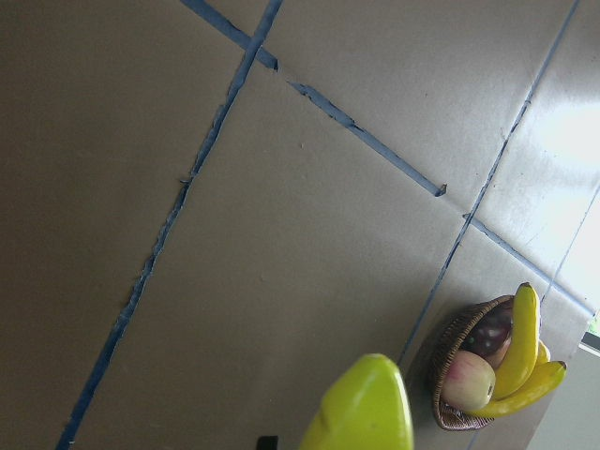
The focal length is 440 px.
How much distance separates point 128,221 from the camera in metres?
0.306

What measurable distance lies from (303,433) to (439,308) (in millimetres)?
252

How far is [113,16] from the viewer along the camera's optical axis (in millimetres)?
261

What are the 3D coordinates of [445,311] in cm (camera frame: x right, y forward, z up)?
(20.9, 62.9, -12.2)

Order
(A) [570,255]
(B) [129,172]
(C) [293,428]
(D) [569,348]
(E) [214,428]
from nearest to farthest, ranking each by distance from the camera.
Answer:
(B) [129,172], (E) [214,428], (C) [293,428], (A) [570,255], (D) [569,348]

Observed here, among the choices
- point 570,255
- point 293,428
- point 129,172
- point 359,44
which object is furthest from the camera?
point 570,255

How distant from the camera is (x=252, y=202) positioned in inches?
14.37

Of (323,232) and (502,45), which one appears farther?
(502,45)

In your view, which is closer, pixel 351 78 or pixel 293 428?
pixel 351 78

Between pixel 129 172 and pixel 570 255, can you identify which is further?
pixel 570 255

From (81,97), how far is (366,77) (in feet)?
0.793

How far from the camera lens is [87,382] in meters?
0.324

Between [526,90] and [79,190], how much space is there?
55.4 cm

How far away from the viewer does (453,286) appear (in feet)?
2.023

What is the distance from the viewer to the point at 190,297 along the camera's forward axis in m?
0.357

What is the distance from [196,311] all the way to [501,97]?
17.59 inches

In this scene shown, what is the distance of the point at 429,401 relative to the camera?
2.252 feet

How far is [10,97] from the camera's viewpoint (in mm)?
243

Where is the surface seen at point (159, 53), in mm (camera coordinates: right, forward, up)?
(-92, 284, 113)

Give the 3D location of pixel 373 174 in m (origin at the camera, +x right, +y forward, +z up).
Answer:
(0.075, 0.445, 0.054)

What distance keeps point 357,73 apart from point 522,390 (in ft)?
1.772

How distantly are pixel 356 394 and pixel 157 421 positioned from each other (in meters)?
0.173

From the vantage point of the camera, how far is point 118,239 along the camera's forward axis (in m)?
0.305
